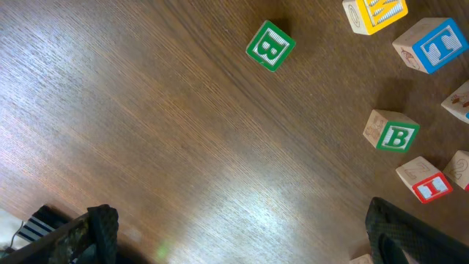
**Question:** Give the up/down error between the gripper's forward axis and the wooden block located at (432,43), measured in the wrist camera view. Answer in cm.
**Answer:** up by 5

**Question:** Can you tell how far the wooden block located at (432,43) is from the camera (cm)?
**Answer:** 18

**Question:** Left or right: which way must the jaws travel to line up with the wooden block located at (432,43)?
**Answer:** right

